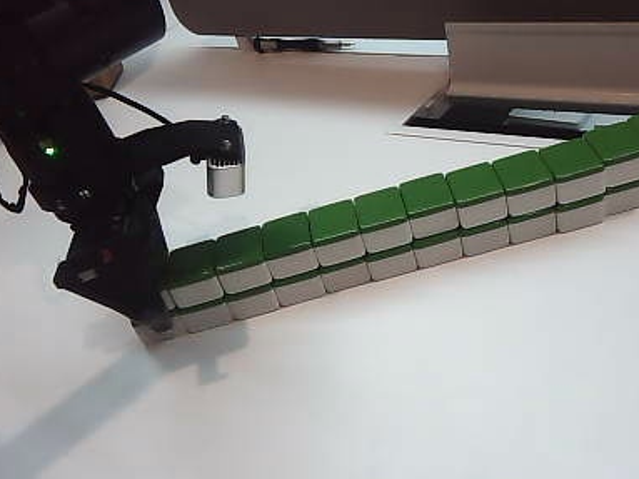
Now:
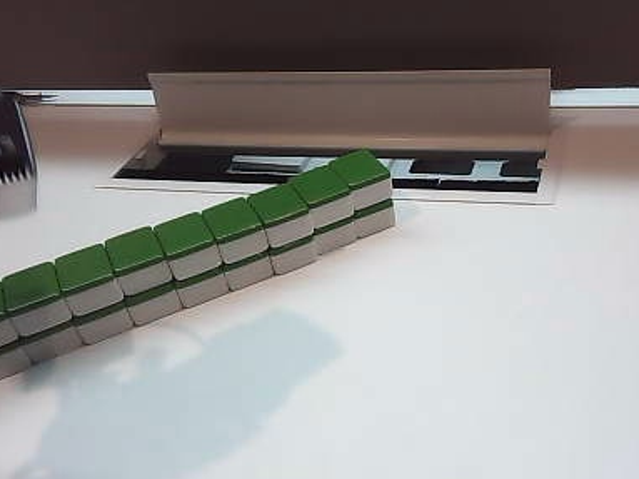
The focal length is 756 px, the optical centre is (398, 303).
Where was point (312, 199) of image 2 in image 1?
[606, 156]
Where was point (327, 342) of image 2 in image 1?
[612, 307]
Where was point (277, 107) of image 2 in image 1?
[573, 60]
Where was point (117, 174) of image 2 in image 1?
[407, 122]
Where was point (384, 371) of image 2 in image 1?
out of view
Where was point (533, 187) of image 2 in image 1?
out of view
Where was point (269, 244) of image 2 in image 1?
[558, 200]
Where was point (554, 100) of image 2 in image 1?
out of view
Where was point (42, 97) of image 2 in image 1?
[341, 45]
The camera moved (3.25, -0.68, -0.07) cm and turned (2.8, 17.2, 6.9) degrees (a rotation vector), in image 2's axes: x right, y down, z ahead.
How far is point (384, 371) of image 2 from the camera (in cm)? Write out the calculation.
Same point in image 1: out of view, so can't triangulate
Estimated depth ≈ 44.3 cm
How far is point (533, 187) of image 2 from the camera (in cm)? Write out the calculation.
Same point in image 1: out of view, so can't triangulate
Estimated depth ≈ 57.5 cm
